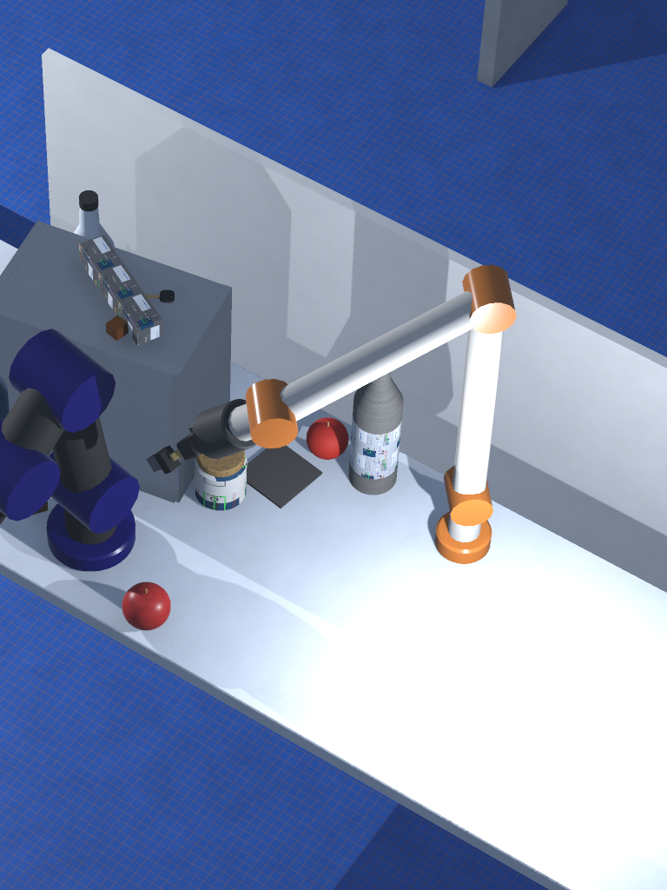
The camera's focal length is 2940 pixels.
From the camera, how far is the box at pixel (120, 289)? Give it in m. -> About 4.38 m.
Depth of the point at (485, 454) from the viewer? Give it in m. -> About 4.34 m.
What distance is the point at (217, 501) from the camera at? Give it in m. -> About 4.54 m.
Depth to the jar at pixel (221, 481), please. Give it in m. -> About 4.50 m.
From this vantage point, how far off is the point at (162, 213)? Give it in m. -> About 5.12 m.
What depth does the camera see the key at pixel (163, 295) at? Give it in m. -> About 4.42 m.
